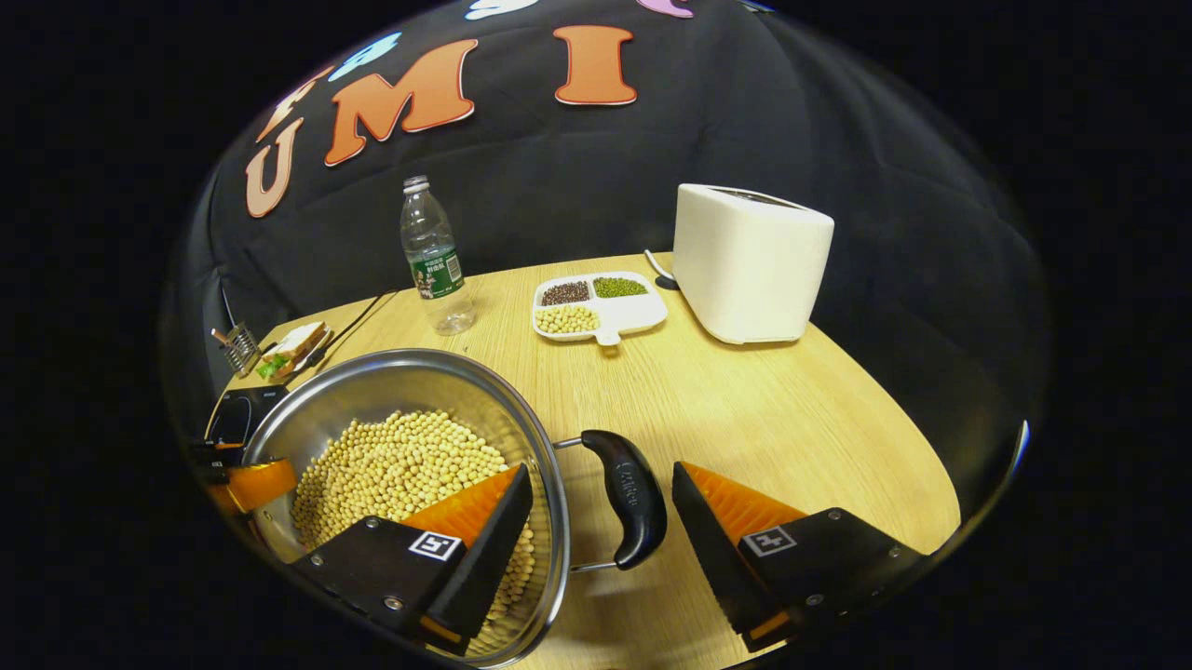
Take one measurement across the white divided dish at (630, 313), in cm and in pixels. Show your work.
Real span ≈ 15.4 cm
Edges: (532, 308), (667, 308)
Span in pixels = 667 - 532 = 135 px
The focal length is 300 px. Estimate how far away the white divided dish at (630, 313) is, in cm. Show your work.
Depth = focal length × real span / span in pixels = 300 × 15.4 / 135 = 34.2 cm
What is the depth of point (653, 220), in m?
0.55
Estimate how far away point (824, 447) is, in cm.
16.5
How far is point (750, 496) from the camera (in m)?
0.10
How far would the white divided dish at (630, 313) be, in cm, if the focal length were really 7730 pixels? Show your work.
Depth = focal length × real span / span in pixels = 7730 × 15.4 / 135 = 881.8 cm
